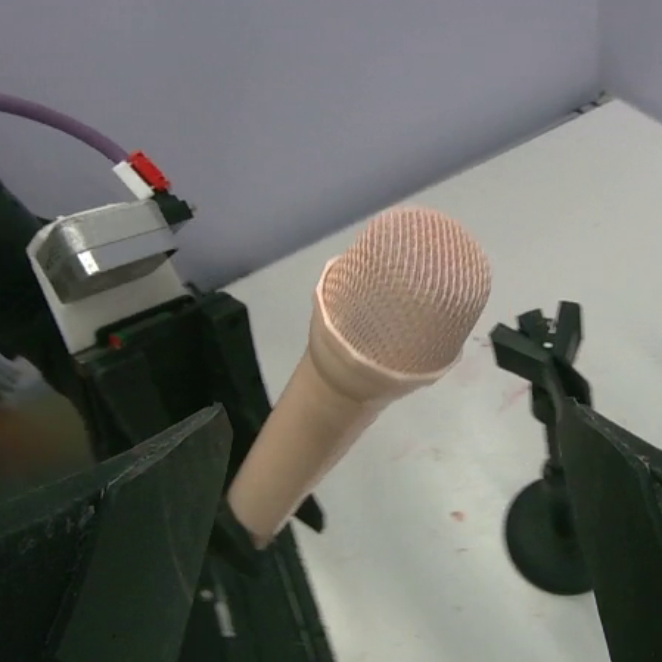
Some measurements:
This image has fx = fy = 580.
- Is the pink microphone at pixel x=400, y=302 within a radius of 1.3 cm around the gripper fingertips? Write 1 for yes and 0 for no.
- 0
